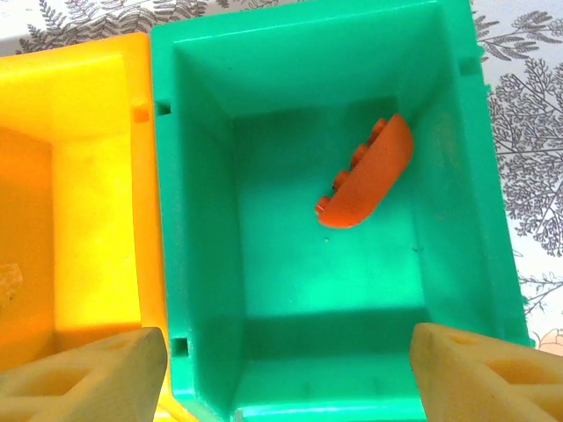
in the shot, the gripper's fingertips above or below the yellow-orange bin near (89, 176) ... below
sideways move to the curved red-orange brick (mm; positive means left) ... -39
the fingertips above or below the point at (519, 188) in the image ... below
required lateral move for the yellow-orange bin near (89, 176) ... left
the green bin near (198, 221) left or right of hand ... left
